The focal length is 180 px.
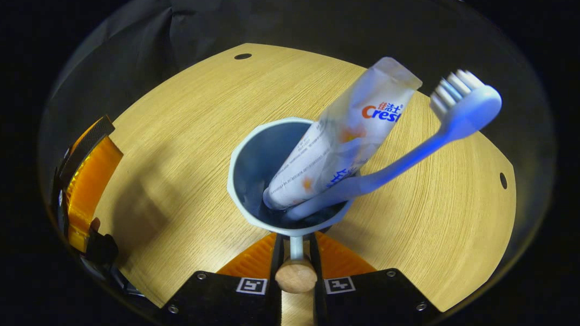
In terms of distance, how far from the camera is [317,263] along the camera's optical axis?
0.088 meters

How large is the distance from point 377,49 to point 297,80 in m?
0.226

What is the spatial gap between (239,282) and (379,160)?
24.5 cm

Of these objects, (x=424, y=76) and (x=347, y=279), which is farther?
(x=424, y=76)

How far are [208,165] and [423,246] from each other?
1.099 ft

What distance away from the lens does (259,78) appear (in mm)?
354

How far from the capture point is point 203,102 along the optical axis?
1.023 ft

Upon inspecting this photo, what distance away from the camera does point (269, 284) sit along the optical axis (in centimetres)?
6.5

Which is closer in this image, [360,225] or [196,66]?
[360,225]

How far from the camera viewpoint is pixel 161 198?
0.666 feet

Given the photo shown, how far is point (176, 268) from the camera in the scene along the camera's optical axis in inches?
5.91

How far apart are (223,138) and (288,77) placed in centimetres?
22.4

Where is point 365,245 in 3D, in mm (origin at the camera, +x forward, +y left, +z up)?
(173, -90, -113)

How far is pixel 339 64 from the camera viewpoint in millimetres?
381

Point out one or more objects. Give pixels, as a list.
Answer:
- cup (248, 176)

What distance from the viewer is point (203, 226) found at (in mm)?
185

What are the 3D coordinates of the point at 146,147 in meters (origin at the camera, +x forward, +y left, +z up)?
(0.259, 0.288, 0.032)

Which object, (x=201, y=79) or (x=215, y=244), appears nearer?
(x=215, y=244)
